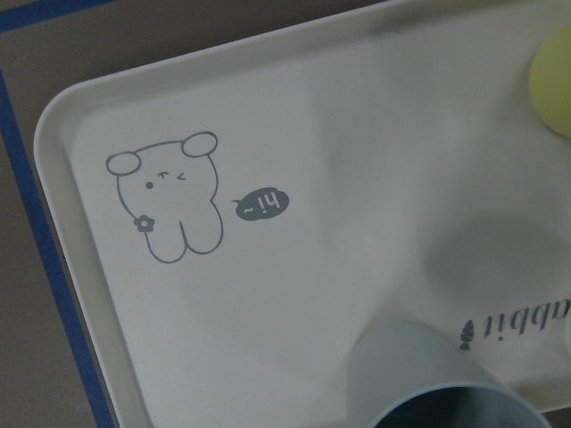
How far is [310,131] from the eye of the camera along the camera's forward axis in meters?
0.211

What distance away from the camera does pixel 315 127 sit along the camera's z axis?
8.30 inches

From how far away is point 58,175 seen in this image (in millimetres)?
214

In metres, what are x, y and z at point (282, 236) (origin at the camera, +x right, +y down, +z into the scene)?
(-0.002, 0.011, 0.219)

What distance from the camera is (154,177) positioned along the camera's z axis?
0.710ft

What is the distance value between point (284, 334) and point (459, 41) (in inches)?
6.90

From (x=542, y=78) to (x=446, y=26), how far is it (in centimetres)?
5.1

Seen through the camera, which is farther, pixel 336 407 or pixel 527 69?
pixel 336 407

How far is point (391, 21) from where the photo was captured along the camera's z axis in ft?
0.660

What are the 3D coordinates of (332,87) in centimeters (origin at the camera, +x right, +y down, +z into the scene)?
(2.3, -6.5, 20.8)

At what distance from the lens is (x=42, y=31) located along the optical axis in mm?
209

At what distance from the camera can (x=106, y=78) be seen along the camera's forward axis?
201 millimetres

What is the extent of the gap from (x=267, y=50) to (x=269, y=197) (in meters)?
0.073

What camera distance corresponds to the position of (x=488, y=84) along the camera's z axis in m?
0.206

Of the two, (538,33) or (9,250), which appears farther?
(9,250)

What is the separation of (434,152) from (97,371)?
220 mm

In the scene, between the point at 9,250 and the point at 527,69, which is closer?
the point at 527,69

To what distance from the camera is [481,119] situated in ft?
0.684

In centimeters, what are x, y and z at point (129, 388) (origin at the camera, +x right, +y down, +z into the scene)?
(-8.6, 9.5, 22.9)

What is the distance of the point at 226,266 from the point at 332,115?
9.6 centimetres

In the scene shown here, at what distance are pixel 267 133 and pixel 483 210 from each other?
0.118 m
